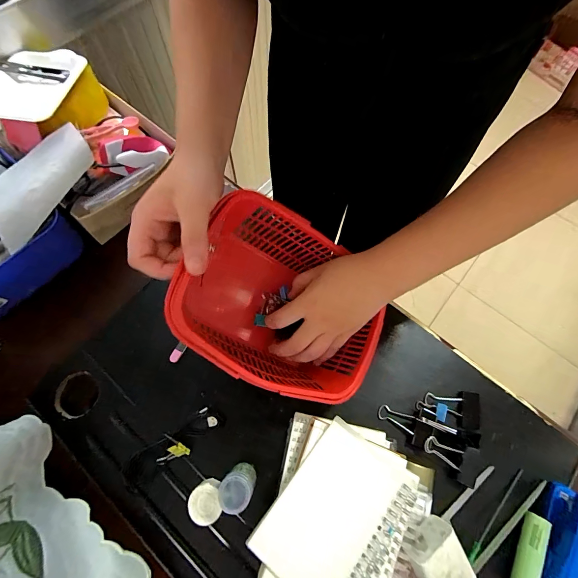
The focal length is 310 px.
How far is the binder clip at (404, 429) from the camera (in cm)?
36.1
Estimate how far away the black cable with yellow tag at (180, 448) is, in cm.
34.0
